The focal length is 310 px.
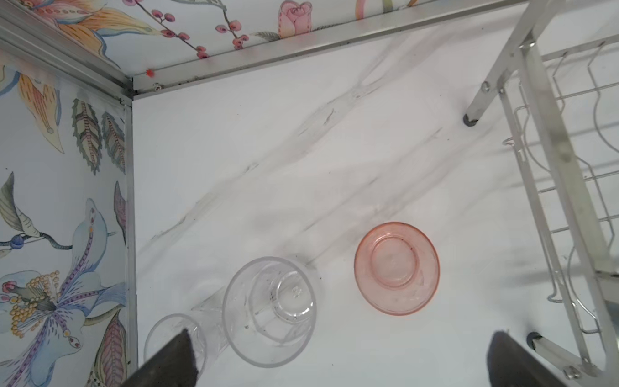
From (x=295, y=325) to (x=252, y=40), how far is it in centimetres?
35.3

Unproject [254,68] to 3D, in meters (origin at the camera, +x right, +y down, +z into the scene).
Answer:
(-0.071, -0.157, 0.416)

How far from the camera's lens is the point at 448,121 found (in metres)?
0.344

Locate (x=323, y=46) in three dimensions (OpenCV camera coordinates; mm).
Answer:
(20, -185, 404)

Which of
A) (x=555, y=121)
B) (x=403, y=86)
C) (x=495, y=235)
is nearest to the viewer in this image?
(x=555, y=121)

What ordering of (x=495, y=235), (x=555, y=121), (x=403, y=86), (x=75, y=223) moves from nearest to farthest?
(x=555, y=121) < (x=495, y=235) < (x=403, y=86) < (x=75, y=223)

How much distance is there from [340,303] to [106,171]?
1.205ft

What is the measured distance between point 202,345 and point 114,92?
13.34 inches

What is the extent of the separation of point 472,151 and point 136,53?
1.475 feet

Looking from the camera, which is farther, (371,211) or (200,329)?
(200,329)

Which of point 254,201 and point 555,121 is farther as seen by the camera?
point 254,201

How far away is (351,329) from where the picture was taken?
34.2cm

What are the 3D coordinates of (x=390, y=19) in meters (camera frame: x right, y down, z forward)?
(0.110, -0.219, 0.393)

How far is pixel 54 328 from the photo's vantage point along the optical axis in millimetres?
376

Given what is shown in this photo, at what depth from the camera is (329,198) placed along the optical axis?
36.7 cm

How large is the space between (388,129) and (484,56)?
0.142 meters

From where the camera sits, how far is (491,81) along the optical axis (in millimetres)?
251

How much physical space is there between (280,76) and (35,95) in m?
0.277

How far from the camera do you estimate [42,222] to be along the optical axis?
0.377 meters

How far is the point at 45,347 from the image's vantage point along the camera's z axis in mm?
366

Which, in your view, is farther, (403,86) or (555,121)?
(403,86)

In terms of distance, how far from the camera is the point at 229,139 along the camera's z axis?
40.8 cm

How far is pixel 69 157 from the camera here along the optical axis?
414 mm
